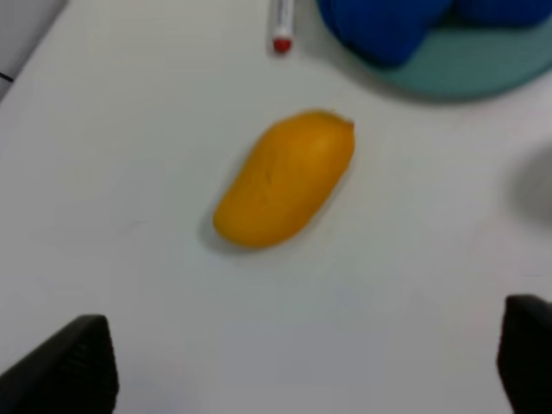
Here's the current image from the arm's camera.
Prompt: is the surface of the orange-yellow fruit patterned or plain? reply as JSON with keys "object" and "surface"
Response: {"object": "orange-yellow fruit", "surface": "plain"}

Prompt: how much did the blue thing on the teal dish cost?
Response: Can't tell its price from the photo.

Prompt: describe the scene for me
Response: A smooth orange-yellow fruit that looks like a mango lies on a white surface. Behind it are a thin white stick-like item with a red end and a teal plate or dish holding something blue. Dark gripper fingers show at the lower left and lower right edges.

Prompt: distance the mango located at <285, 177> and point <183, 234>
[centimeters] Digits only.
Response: 11.7

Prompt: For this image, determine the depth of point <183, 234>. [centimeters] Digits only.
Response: 42.5

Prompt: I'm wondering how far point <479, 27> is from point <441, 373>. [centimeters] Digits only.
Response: 25.3

